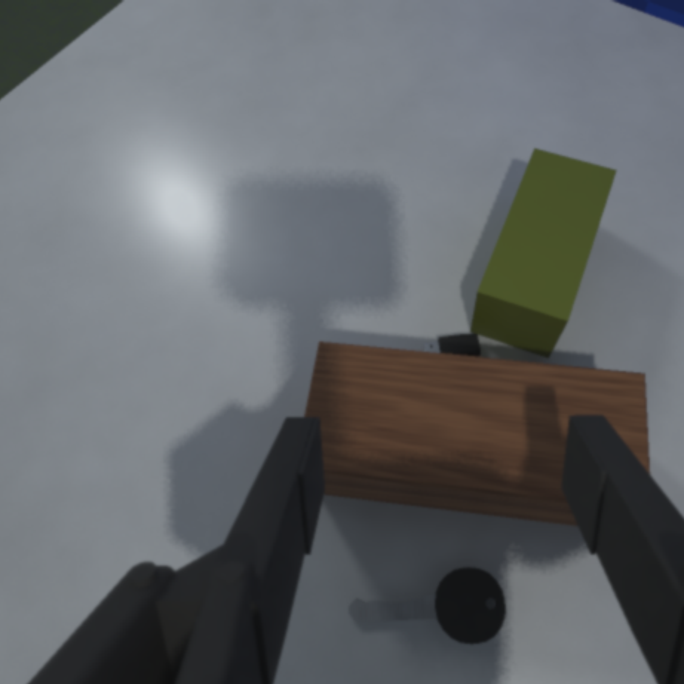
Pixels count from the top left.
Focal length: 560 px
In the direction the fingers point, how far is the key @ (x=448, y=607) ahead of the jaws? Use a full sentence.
Depth-wise, along the approach, the key @ (x=448, y=607) lies in front of the fingers by 2.7 cm.
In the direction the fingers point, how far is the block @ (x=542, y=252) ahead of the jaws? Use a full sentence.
Depth-wise, along the approach, the block @ (x=542, y=252) lies in front of the fingers by 9.7 cm.
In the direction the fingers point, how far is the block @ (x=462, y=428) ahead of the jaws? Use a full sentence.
Depth-wise, along the approach, the block @ (x=462, y=428) lies in front of the fingers by 3.4 cm.
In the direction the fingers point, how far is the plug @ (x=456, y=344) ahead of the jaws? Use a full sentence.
Depth-wise, along the approach, the plug @ (x=456, y=344) lies in front of the fingers by 9.9 cm.
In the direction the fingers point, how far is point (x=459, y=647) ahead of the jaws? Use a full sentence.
Depth-wise, along the approach, point (x=459, y=647) lies in front of the fingers by 2.0 cm.
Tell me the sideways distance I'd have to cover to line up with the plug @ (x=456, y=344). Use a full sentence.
The side-to-side move that centers the gripper on the plug @ (x=456, y=344) is 1.2 cm right.
